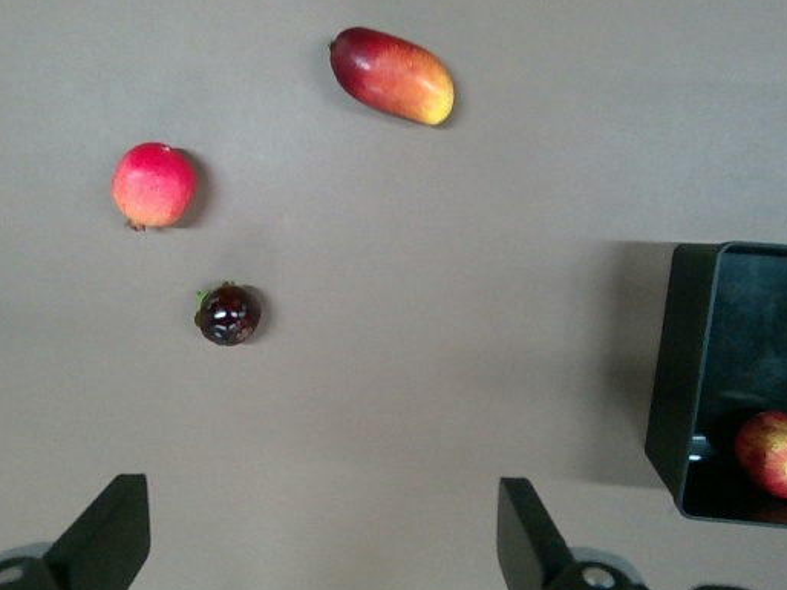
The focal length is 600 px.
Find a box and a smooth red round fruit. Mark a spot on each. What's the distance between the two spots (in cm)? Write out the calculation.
Box: pixel (751, 308), depth ≈ 57.4 cm
Smooth red round fruit: pixel (152, 186), depth ≈ 53.9 cm
Offset in the image plane ≈ 58.2 cm
Depth offset = 57.4 - 53.9 = 3.5 cm
Straight-line distance = sqrt(offset in the image plane^2 + depth offset^2) = sqrt(58.2^2 + 3.5^2) = 58.3 cm
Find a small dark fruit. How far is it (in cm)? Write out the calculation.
Position in the image: (227, 319)
Edges: (199, 300), (255, 329)
Size in the image = sqrt((255 - 199)^2 + (329 - 300)^2) = 63 px
True size ≈ 6.1 cm
Depth = focal length * true size / size in the image = 600 * 6.1 / 63 = 58.1 cm
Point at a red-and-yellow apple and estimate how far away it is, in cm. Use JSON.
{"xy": [781, 452], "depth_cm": 52.2}
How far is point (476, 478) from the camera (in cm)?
62.6
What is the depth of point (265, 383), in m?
0.630
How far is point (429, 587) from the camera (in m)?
0.650
